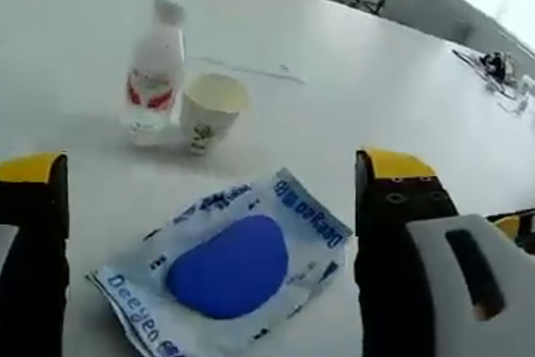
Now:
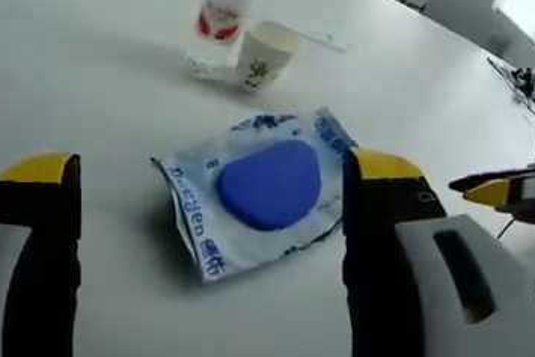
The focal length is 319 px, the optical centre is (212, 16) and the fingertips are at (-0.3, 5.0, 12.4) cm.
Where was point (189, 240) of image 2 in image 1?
[143, 348]
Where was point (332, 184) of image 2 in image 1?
[302, 253]
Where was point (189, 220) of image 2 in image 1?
[139, 330]
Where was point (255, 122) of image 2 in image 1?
[202, 205]
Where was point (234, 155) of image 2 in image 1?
[182, 248]
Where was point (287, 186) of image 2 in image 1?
[248, 267]
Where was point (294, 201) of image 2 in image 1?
[259, 281]
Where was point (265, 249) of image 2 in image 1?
[233, 337]
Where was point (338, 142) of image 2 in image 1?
[302, 206]
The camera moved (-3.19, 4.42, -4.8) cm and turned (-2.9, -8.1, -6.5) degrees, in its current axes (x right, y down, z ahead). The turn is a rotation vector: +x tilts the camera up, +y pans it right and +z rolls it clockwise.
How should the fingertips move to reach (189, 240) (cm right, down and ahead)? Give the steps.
In image 1: (143, 348)
Lens distortion: too large to triangulate
Depth ≈ 17.5 cm
Right of the camera ≈ -1.6 cm
Down from the camera ≈ 15.0 cm
From the fingertips = (right, down, depth) − fingertips = (-1.6, 15.0, 17.5) − (-0.3, 5.0, 12.4) = (-1.3, 10.0, 5.1) cm
Would the fingertips close on that exact spot? no
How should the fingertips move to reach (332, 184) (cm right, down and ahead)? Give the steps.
In image 1: (302, 253)
Lens distortion: too large to triangulate
Depth ≈ 26.1 cm
Right of the camera ≈ 11.6 cm
Down from the camera ≈ 16.2 cm
From the fingertips = (right, down, depth) − fingertips = (11.6, 16.2, 26.1) − (-0.3, 5.0, 12.4) = (11.9, 11.2, 13.7) cm
Would the fingertips close on that exact spot? no
